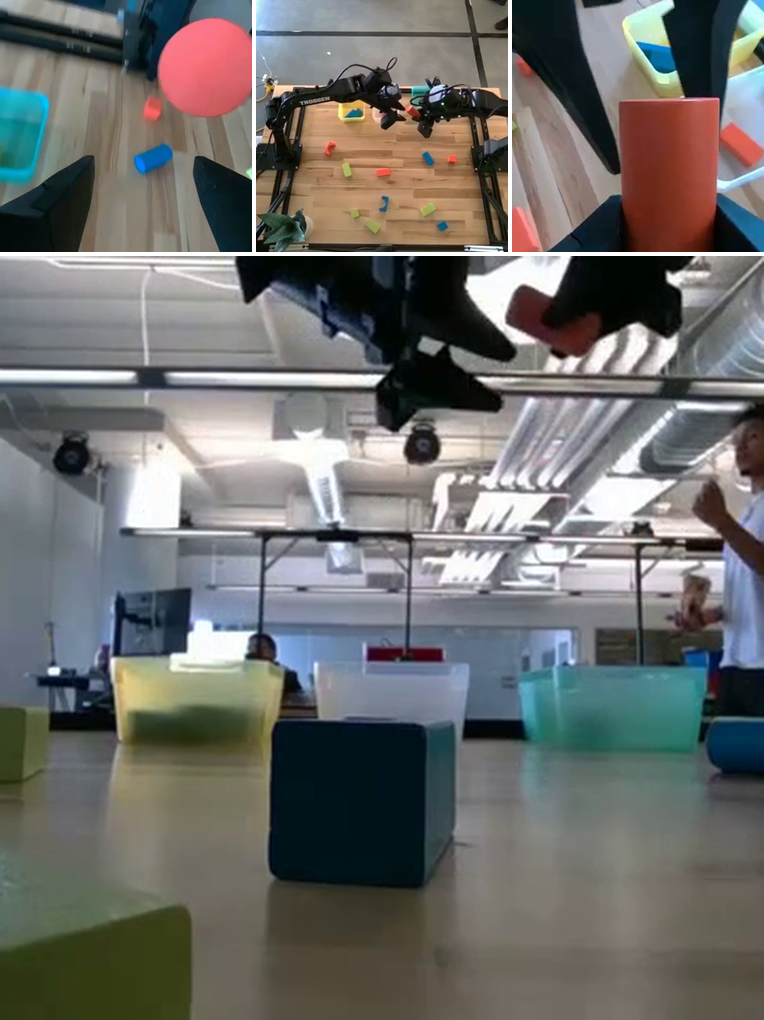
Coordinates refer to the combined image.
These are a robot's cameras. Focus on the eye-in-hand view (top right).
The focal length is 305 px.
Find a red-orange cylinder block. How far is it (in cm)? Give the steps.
Location: (669, 182)
Opposite edges: (622, 203), (716, 203)
Size in the image = 716 − 622 = 94 px
True size ≈ 2.8 cm
Distance from the camera = focal length × true size ÷ size in the image = 305 × 2.8 ÷ 94 = 9.1 cm
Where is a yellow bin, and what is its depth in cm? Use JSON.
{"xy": [748, 28], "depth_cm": 46.2}
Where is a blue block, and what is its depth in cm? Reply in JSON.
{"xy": [656, 55], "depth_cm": 47.8}
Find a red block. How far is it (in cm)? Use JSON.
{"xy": [741, 143], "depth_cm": 40.9}
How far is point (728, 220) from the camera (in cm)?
8.2
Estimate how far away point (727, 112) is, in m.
0.451
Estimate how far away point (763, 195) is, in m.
0.399
